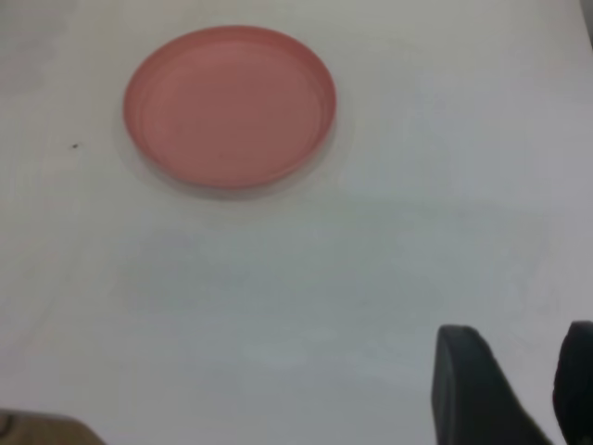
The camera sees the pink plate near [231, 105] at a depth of 55.9 centimetres.
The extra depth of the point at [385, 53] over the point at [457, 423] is 51.3 centimetres.
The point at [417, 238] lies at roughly 48.4 centimetres from the camera.
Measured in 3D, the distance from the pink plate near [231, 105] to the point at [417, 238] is 22.5 centimetres.
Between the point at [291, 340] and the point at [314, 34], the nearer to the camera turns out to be the point at [291, 340].
